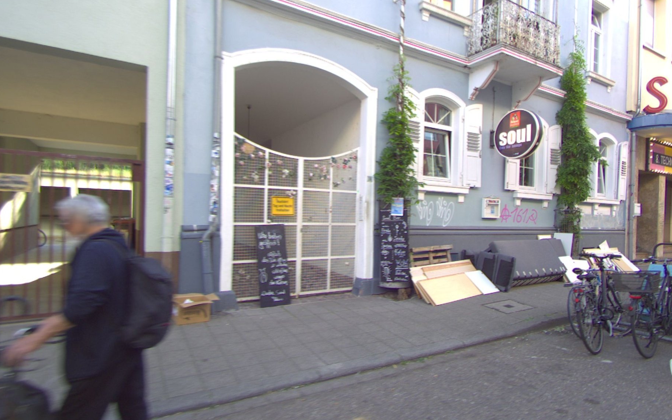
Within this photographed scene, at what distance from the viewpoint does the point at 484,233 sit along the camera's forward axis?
26.6ft

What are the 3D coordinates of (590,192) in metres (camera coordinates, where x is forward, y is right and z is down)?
(10.50, 7.36, -0.47)

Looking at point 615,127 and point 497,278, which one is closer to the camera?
point 497,278

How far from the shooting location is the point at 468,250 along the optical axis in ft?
25.1

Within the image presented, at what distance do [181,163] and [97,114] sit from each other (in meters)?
5.20

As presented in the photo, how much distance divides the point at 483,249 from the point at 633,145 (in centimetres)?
818

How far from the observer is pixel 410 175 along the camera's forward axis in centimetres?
662

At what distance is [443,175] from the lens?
783 cm

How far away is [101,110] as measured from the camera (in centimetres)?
812

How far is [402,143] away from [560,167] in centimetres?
534

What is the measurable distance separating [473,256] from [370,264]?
2.53 metres

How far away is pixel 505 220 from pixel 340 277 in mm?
4222

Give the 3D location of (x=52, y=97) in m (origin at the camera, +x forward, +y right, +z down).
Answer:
(7.29, -5.65, -2.14)

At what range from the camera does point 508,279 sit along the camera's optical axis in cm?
701

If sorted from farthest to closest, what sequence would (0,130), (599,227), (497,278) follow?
(599,227), (0,130), (497,278)

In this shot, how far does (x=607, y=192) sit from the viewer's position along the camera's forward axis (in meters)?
11.0

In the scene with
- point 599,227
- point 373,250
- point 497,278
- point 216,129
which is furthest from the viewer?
point 599,227

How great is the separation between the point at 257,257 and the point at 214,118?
210 centimetres

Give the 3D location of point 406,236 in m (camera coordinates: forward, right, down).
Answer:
(6.77, 1.32, 0.48)

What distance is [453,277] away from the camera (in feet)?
22.1

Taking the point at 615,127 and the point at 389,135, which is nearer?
the point at 389,135

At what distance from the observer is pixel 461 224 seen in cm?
781

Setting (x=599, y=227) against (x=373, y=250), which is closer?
(x=373, y=250)
